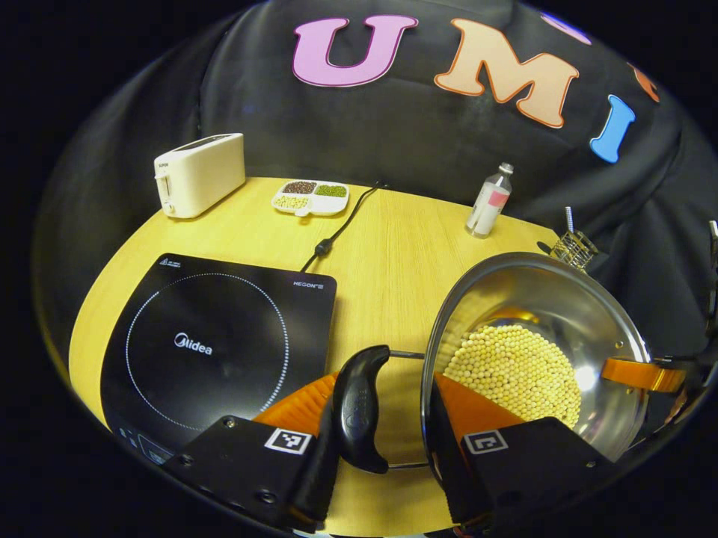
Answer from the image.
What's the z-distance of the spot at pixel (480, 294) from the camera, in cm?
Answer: 17.2 centimetres.
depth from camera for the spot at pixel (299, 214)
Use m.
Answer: 0.427 metres.
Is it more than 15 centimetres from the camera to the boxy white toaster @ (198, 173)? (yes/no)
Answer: Yes.
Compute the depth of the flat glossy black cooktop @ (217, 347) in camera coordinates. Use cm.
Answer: 17.8 centimetres.
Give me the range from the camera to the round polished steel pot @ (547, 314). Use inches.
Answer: 7.4 inches.
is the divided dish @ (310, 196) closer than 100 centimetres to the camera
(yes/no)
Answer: Yes.
